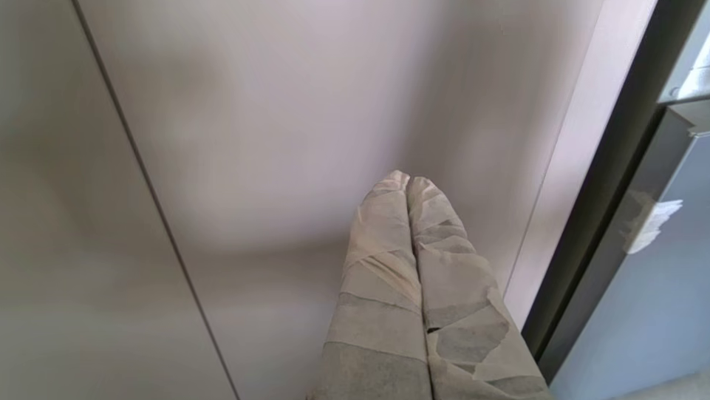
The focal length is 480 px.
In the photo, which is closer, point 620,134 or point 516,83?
point 516,83

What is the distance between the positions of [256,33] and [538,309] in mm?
702

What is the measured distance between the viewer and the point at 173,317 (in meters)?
0.588

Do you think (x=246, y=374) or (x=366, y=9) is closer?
(x=366, y=9)

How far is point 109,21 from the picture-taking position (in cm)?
35.2

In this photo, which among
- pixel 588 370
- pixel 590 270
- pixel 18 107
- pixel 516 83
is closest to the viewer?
pixel 18 107

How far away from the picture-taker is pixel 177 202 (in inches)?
18.67

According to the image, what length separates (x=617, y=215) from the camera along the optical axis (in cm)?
63.3

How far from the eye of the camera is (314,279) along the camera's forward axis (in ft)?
2.016

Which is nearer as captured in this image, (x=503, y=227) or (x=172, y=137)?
(x=172, y=137)

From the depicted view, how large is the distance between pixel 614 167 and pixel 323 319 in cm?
43.6

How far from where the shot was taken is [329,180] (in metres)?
0.509

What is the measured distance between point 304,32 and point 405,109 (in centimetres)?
12.9

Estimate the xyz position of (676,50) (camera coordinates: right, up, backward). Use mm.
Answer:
(334, 155, -501)

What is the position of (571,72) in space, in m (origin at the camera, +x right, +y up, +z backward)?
(0.224, 0.133, -0.501)

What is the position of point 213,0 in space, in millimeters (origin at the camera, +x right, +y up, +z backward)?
(-104, 147, -362)

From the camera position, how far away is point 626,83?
0.561 m

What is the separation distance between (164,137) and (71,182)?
0.092 m

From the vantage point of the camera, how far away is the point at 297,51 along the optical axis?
0.406 meters

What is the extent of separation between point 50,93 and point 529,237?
0.590 meters

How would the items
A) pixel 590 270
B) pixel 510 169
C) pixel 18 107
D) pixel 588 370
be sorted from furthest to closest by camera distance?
pixel 588 370
pixel 590 270
pixel 510 169
pixel 18 107

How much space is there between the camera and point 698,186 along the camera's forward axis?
56.0cm

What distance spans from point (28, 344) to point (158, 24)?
0.418 m
